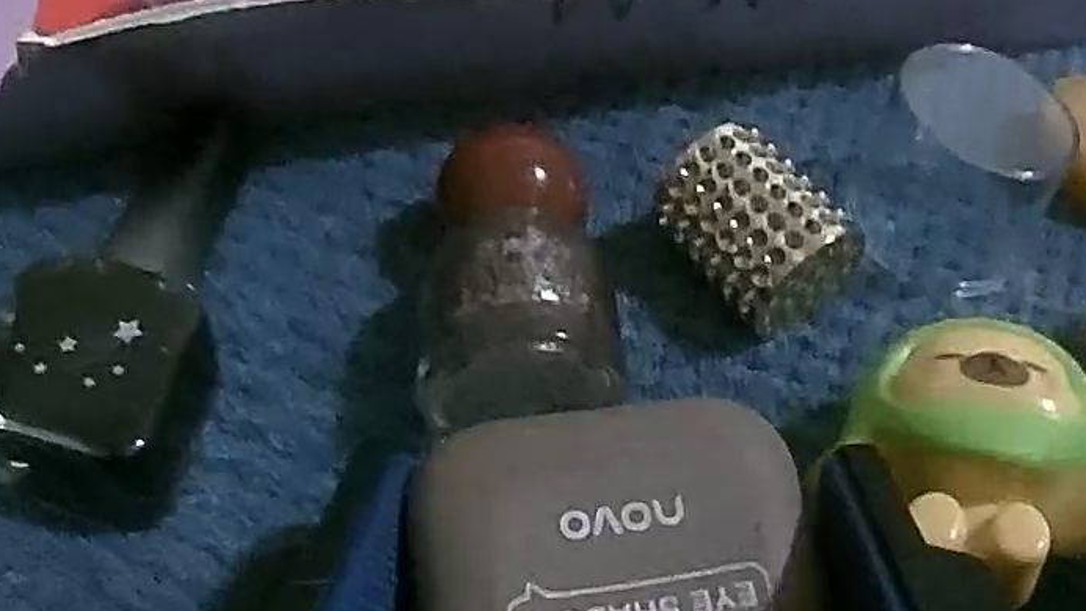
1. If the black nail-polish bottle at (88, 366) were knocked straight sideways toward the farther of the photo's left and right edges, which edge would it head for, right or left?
right
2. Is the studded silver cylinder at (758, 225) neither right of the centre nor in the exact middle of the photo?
no
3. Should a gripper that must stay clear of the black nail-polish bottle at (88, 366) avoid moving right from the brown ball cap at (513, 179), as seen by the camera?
no
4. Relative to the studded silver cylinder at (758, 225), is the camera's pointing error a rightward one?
no
